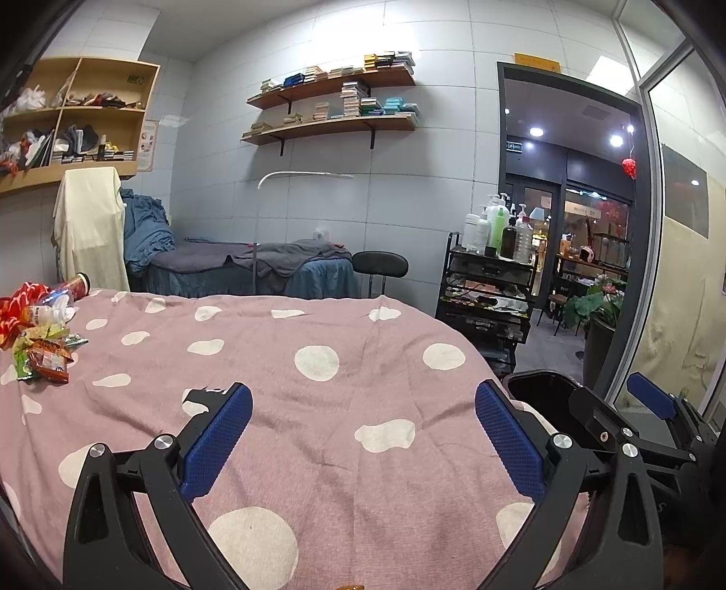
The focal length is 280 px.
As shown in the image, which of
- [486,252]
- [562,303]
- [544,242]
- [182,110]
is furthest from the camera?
[544,242]

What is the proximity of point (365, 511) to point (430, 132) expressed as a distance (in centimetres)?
162.6

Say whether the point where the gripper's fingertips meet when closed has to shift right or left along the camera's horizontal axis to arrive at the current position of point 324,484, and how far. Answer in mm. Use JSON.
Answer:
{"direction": "left", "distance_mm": 30}

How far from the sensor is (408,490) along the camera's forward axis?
0.544 feet

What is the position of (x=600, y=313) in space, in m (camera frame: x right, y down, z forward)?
(1.916, 0.072, 1.655)

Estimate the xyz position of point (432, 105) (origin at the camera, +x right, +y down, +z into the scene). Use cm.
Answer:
(38.6, -112.4, 124.0)

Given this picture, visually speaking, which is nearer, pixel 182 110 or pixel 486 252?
pixel 486 252

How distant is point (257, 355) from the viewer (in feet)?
1.302

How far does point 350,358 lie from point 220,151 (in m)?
2.380

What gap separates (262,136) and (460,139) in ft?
4.137

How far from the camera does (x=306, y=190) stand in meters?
1.680

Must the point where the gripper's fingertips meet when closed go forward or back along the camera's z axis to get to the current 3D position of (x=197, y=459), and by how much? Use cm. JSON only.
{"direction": "back", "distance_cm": 6.6}

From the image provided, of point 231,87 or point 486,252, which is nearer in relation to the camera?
point 486,252

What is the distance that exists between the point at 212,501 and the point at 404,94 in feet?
5.957

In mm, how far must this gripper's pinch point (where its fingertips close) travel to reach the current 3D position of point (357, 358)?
296

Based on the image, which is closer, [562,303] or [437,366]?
[437,366]

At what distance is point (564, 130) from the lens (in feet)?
8.528

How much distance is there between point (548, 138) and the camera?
3043 millimetres

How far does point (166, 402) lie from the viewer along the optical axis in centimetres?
24.4

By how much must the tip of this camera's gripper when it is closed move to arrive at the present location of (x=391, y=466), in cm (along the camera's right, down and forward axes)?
(2.3, 9.7, 6.9)

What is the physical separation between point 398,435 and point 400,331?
0.231 meters

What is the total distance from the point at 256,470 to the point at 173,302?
0.598 m

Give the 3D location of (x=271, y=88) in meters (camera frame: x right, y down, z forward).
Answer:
(-0.616, -1.440, 1.367)

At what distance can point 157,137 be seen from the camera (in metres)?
1.926

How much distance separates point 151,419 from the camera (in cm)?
21.4

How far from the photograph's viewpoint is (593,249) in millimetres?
3193

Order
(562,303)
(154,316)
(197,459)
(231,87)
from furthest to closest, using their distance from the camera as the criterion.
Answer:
(562,303) → (231,87) → (154,316) → (197,459)
